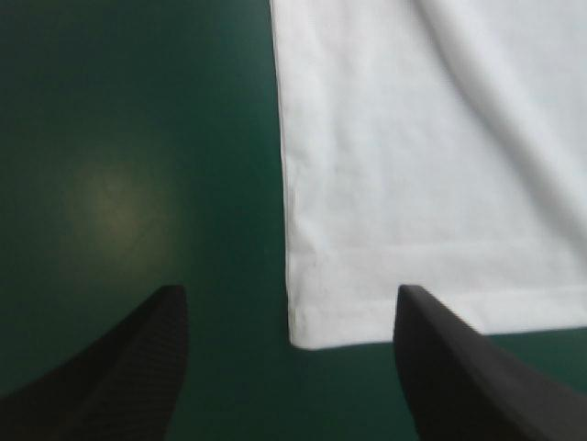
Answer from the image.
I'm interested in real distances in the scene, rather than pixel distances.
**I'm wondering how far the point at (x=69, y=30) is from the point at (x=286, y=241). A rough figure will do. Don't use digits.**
fifteen centimetres

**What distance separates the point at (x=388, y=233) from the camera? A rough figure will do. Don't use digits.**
twenty-three centimetres

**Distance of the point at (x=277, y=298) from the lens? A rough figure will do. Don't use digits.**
twenty-three centimetres

